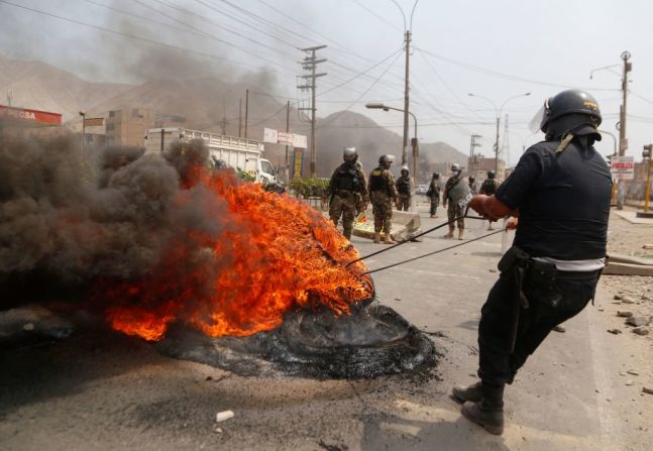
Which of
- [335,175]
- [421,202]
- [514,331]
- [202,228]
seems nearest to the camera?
[514,331]

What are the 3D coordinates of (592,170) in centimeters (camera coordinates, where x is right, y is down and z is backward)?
(155, -32, -261)

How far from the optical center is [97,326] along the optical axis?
355cm

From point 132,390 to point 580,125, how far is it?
330cm

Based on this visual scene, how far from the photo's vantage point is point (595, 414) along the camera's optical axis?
3.12 meters

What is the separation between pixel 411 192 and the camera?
1714 cm

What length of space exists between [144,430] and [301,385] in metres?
1.08

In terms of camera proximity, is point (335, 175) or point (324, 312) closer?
point (324, 312)

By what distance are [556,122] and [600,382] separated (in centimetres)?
224

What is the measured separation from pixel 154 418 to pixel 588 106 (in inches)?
127

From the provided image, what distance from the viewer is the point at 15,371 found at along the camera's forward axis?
3.06 metres

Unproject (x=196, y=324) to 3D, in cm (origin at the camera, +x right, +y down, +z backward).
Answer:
(-103, 78, -356)

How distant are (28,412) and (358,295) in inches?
98.1

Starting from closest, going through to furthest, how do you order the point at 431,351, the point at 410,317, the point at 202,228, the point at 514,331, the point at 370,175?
the point at 514,331, the point at 202,228, the point at 431,351, the point at 410,317, the point at 370,175

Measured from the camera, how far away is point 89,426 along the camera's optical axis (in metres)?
2.56

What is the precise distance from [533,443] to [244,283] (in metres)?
2.33

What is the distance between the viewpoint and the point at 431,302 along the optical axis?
5.93 m

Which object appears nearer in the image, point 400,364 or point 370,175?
point 400,364

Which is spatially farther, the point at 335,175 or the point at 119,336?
the point at 335,175

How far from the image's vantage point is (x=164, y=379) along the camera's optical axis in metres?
3.15

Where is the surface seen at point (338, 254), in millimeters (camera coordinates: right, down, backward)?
(119, 288, -4414)

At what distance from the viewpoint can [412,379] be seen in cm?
340

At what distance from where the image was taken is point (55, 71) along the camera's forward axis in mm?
34375
